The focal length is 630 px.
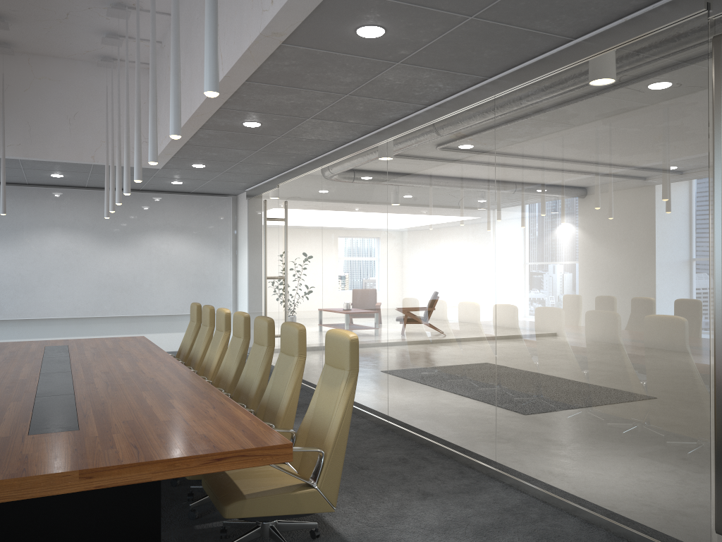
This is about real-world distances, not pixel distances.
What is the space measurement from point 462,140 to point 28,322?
9.64m

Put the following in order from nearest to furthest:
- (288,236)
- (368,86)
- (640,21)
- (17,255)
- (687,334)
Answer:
(687,334)
(640,21)
(368,86)
(288,236)
(17,255)

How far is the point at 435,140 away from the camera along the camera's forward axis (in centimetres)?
635

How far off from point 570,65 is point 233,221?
9913mm

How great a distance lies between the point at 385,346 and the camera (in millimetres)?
7324

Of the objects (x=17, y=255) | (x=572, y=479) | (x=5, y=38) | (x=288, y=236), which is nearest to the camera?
(x=572, y=479)

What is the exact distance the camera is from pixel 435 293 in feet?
20.8

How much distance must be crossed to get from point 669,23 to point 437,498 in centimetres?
377

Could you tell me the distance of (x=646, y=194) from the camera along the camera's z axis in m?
4.07

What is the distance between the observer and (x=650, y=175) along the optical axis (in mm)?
4041

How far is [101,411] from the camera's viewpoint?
4109 mm

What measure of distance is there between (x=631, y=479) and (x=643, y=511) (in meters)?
0.20

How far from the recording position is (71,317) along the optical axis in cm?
1198

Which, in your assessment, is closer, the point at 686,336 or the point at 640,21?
the point at 686,336

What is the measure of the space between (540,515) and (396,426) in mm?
2590

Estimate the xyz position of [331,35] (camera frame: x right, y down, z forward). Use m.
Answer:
(-0.21, -1.68, 4.48)

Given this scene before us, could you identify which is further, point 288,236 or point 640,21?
point 288,236

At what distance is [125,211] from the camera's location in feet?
40.7

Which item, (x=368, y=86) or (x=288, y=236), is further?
(x=288, y=236)

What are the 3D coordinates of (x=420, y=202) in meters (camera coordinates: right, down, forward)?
(0.63, -0.73, 6.61)

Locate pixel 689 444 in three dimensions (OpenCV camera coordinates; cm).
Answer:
(199, 105, 379)

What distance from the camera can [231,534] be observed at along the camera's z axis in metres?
4.32

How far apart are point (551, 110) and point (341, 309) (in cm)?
438
